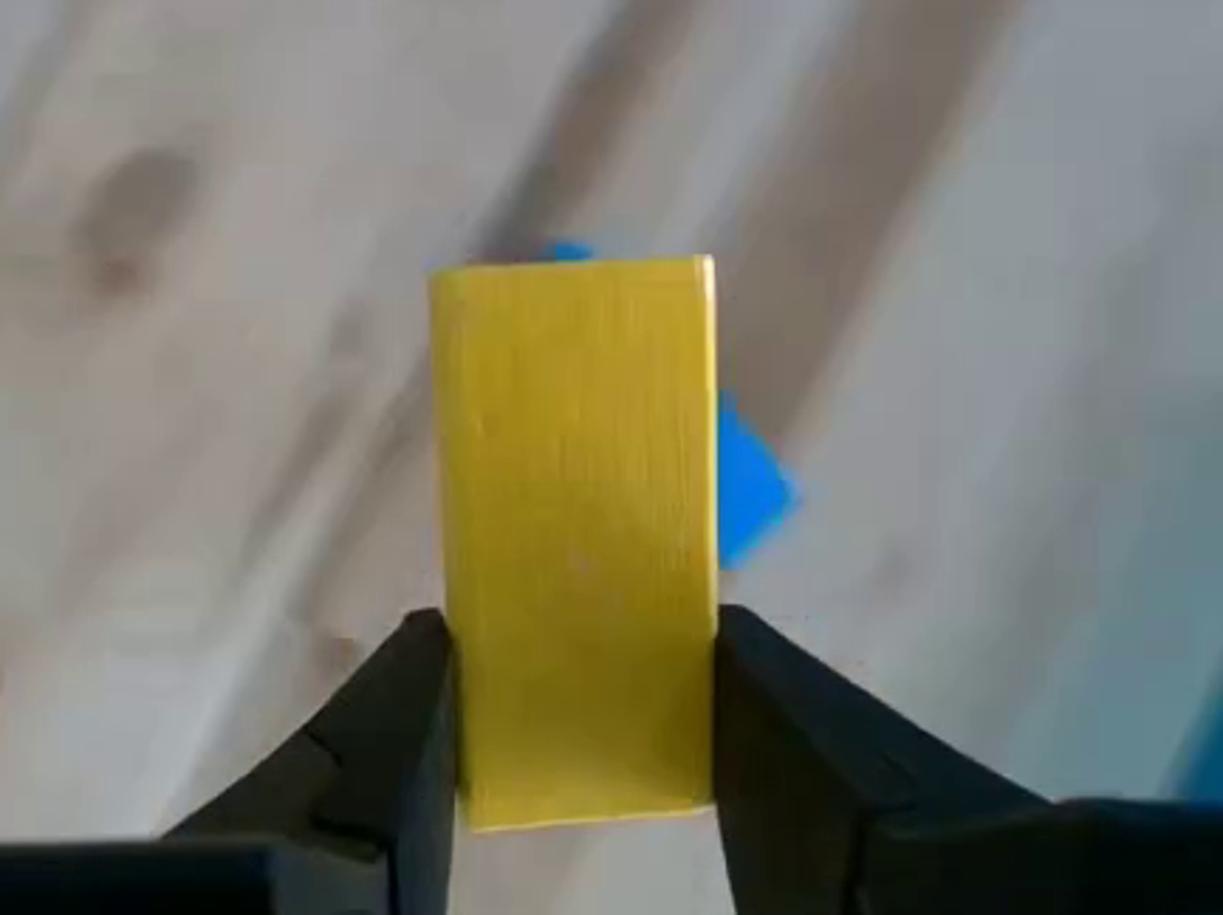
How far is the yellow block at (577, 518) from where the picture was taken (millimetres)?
93 mm
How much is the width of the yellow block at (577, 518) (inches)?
1.1 in
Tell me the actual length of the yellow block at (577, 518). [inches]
2.3 in
